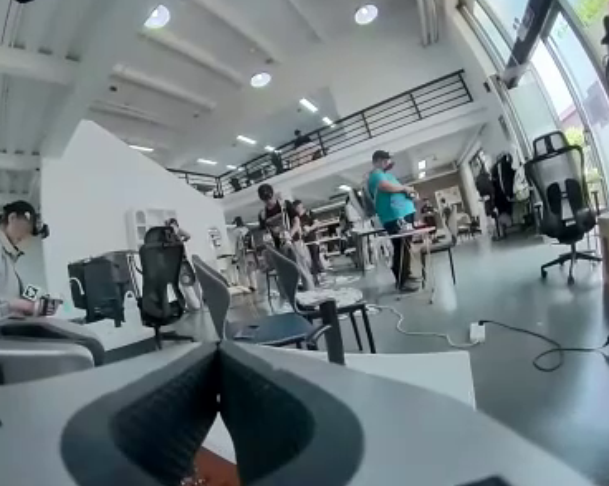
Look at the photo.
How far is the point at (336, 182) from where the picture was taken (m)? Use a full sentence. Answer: The point at (336, 182) lies at roughly 6.75 m from the camera.
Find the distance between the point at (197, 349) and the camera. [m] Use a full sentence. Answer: From where the picture was taken, the point at (197, 349) is about 0.09 m away.
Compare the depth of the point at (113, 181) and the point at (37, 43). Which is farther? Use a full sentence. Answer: Of the two, the point at (113, 181) and the point at (37, 43), the farther is the point at (113, 181).
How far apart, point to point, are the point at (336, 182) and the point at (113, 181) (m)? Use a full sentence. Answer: The vector from the point at (336, 182) to the point at (113, 181) has a length of 5.37 m.
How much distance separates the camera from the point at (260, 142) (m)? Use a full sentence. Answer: The distance from the camera to the point at (260, 142) is 7.20 m.
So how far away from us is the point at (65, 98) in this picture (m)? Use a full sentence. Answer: The camera's distance to the point at (65, 98) comes out to 1.20 m.
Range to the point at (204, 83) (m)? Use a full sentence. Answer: The distance from the camera to the point at (204, 83) is 5.75 m.
